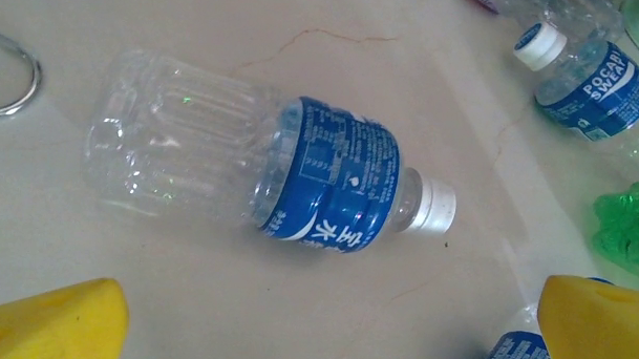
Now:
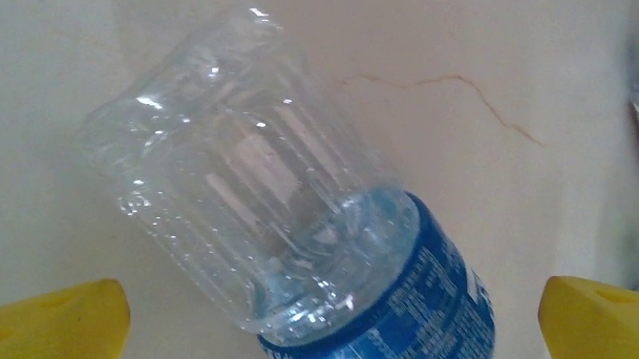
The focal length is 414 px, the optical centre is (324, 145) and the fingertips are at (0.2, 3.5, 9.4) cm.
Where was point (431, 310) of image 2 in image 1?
[334, 133]
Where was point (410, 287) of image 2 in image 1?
[311, 126]
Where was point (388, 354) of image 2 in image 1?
[325, 166]
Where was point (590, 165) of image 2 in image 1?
[441, 31]
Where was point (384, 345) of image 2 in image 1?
[319, 162]
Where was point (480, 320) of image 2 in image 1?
[372, 129]
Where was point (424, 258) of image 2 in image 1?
[311, 110]
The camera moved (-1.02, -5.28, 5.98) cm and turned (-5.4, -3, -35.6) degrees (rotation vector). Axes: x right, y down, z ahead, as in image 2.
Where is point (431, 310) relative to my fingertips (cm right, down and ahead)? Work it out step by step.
Match in image 1: (334, 133)
Lens distortion: small
Corrected for the turn = (334, 133) rotated by (5.4, 3, 35.6) degrees = (371, 111)
Disparity in y = 111 - 310 = -199 px
Pixels from centre = 111 - 145 = -34 px
Depth = (focal length * move down - pixels from centre * move ahead) / disparity = (414 * (-5.28) - (-34) * 5.98) / (-199) = (-2185.92 - (-203.32)) / (-199) = -1982.6 / (-199) = 10.0 cm
Right of the camera = (x - centre x) * depth / focal length = (431 - 324) * 10.0 / 414 = 2.6 cm
Down from the camera = (y - centre y) * depth / focal length = (310 - 145) * 10.0 / 414 = 4.0 cm
From the fingertips = (right, down, depth) - fingertips = (2.6, 4.0, 10.0) - (0.2, 3.5, 9.4) = (2.4, 0.5, 0.6) cm
Between the fingers? maybe
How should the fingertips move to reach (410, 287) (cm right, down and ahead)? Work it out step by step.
Match in image 1: (311, 126)
Lens distortion: small
Corrected for the turn = (311, 126) rotated by (5.4, 3, 35.6) degrees = (357, 92)
Disparity in y = 92 - 287 = -195 px
Pixels from centre = 92 - 145 = -53 px
Depth = (focal length * move down - pixels from centre * move ahead) / disparity = (414 * (-5.28) - (-53) * 5.98) / (-195) = (-2185.92 - (-316.94)) / (-195) = -1868.98 / (-195) = 9.6 cm
Right of the camera = (x - centre x) * depth / focal length = (410 - 324) * 9.6 / 414 = 2.0 cm
Down from the camera = (y - centre y) * depth / focal length = (287 - 145) * 9.6 / 414 = 3.3 cm
From the fingertips = (right, down, depth) - fingertips = (2.0, 3.3, 9.6) - (0.2, 3.5, 9.4) = (1.8, -0.2, 0.2) cm
Between the fingers? yes
